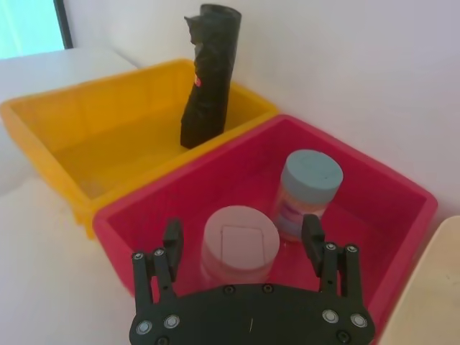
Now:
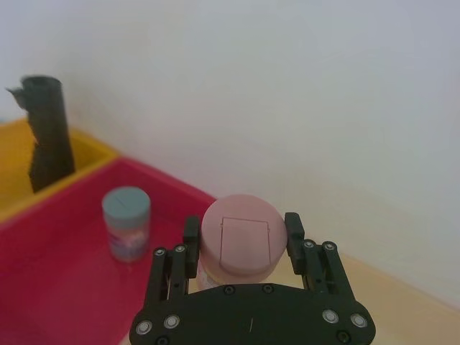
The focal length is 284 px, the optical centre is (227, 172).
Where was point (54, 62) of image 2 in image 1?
out of view
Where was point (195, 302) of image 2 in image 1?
on the gripper
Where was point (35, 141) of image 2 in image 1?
[197, 83]
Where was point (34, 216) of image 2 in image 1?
[203, 169]
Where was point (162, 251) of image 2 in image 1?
on the gripper
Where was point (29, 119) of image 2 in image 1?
[197, 55]
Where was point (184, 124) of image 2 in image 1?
[397, 74]
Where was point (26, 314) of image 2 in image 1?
[188, 279]
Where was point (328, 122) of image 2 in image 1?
out of view
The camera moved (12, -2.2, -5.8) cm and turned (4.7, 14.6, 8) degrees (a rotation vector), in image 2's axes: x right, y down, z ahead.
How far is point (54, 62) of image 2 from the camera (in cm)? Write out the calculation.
Same point in image 1: out of view, so can't triangulate
Depth ≈ 38.7 cm
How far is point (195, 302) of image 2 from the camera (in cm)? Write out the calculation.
Same point in image 1: it moves with the camera, so can't triangulate
Depth ≈ 11.0 cm
